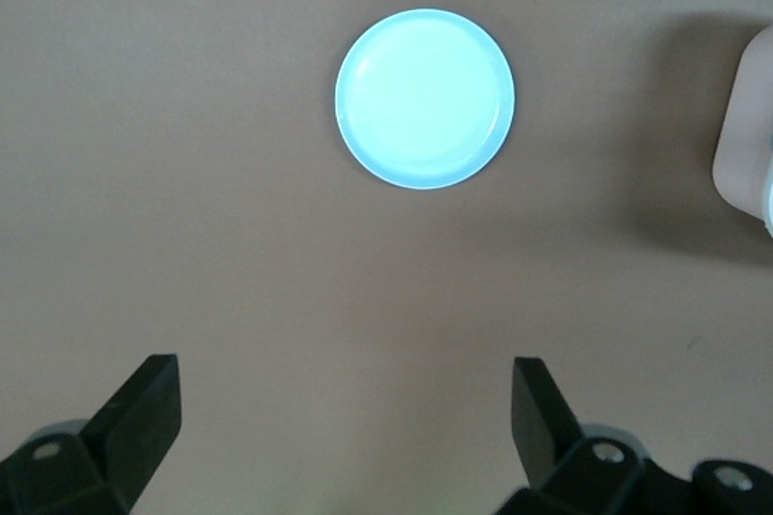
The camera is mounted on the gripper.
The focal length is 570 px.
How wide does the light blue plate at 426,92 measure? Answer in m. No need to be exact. 0.18 m
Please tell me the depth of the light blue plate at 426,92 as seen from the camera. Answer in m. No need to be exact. 0.59 m
